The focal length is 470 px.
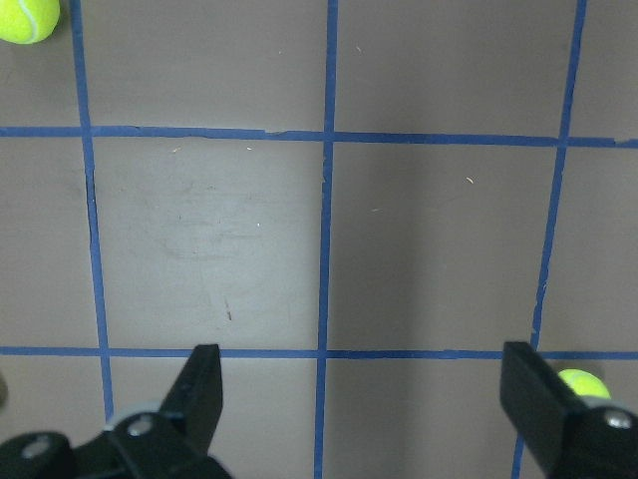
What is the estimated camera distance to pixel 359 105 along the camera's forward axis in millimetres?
463

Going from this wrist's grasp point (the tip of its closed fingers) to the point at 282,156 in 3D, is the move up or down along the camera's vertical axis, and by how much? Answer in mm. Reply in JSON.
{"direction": "up", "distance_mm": 121}

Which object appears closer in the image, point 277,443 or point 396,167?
point 396,167

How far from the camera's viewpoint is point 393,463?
56.1 cm

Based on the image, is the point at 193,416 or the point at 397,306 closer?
the point at 193,416

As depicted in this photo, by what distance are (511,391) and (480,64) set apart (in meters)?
0.399

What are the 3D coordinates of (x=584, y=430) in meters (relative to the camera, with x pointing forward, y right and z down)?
(0.096, 0.053, 0.040)

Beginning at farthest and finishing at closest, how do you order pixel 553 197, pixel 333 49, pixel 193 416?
1. pixel 553 197
2. pixel 333 49
3. pixel 193 416

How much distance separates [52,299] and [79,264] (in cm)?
5.2

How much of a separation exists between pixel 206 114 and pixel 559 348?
46.4 centimetres

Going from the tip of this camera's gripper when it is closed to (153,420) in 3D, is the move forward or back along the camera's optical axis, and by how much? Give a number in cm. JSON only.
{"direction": "back", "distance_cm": 5.8}

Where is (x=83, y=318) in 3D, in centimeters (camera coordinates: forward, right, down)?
(50.7, -26.6, 8.8)

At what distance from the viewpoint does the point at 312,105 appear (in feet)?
1.514

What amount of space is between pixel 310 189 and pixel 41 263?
0.970 ft

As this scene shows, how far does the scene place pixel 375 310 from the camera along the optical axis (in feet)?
1.689

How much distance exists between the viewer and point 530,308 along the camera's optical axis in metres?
0.520

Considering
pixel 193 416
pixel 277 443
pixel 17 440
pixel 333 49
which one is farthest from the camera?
pixel 277 443

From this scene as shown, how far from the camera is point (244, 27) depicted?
0.443m

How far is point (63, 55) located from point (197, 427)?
0.451 meters

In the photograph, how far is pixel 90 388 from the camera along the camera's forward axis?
0.527 m

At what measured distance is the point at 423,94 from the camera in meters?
0.462

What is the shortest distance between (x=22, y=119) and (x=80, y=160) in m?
0.066

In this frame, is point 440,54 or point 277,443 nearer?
point 440,54

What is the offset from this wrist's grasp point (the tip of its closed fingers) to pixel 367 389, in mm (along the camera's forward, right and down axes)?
(378, 35, 136)

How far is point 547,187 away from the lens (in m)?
0.488

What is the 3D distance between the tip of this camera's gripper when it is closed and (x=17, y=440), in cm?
9.9

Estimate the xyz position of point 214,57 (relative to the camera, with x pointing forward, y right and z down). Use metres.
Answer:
(0.449, -0.108, -0.174)
